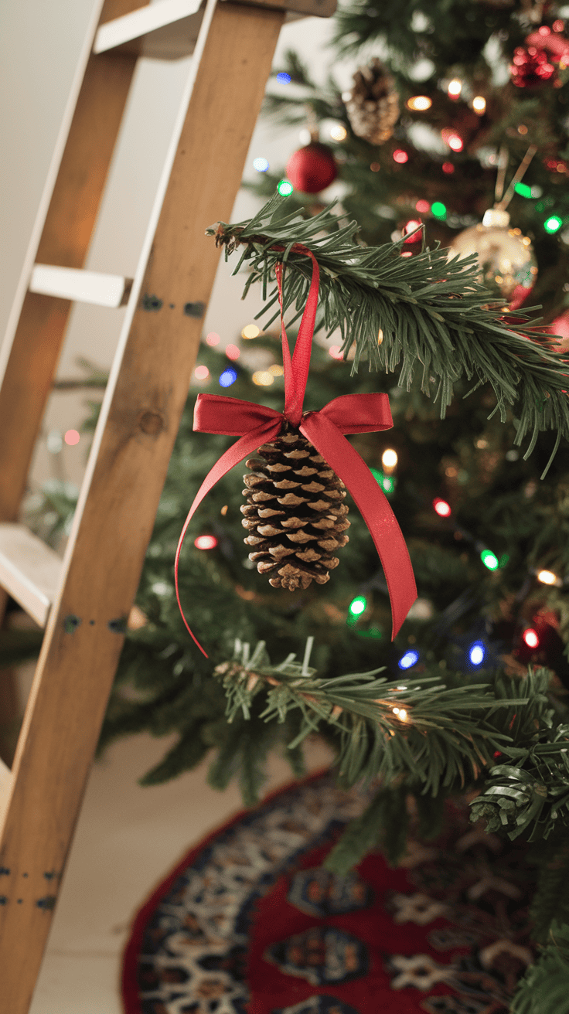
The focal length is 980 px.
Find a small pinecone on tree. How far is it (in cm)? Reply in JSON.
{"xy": [294, 513], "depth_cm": 45.9}
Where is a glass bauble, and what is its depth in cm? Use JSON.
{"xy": [499, 256], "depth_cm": 70.8}
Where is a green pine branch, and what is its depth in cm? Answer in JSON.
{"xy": [392, 718], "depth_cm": 50.4}
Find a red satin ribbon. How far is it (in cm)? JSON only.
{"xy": [321, 438], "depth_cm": 44.1}
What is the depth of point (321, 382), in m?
0.939
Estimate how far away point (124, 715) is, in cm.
73.2
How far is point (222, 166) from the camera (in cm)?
58.0
